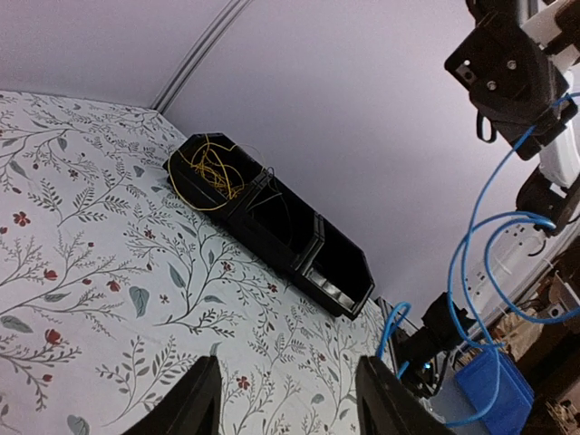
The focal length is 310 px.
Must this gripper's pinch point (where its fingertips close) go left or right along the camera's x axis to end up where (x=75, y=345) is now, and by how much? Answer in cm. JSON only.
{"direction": "left", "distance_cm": 14.1}

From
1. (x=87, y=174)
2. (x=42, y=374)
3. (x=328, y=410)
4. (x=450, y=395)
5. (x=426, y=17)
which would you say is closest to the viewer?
(x=42, y=374)

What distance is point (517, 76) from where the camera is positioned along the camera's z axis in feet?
0.49

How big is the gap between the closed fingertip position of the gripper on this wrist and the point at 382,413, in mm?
35

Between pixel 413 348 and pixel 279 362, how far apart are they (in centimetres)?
32.7

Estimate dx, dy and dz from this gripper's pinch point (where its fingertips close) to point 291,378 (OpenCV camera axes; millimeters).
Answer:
(3, 117, 193)

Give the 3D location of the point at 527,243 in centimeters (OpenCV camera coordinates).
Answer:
(38.4, 4.8, 39.1)

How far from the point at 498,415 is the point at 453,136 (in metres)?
0.65

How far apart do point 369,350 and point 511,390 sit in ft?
1.29

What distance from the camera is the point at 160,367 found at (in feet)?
0.65

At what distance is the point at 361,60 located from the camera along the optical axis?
0.63 meters

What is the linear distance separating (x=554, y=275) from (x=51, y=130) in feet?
3.78

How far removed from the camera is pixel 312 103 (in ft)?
2.18

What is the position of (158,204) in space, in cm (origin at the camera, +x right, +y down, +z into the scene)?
(-16.6, -1.2, 37.3)

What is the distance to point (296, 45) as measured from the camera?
642mm

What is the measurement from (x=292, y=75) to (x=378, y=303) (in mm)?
565

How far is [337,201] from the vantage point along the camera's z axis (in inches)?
27.49

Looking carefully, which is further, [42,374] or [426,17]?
[426,17]

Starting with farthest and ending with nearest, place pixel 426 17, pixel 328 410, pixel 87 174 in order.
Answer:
1. pixel 426 17
2. pixel 87 174
3. pixel 328 410

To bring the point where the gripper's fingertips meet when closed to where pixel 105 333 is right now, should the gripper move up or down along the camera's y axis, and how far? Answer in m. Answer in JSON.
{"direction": "down", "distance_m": 0.034}

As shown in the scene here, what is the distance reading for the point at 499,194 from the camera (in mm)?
621

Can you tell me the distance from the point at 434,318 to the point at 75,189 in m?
0.56

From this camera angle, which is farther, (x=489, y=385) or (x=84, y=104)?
(x=489, y=385)

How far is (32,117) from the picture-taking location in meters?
0.29

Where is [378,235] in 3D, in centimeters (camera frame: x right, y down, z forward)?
(21.1, 5.0, 69.9)

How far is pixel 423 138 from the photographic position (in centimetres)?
63.8
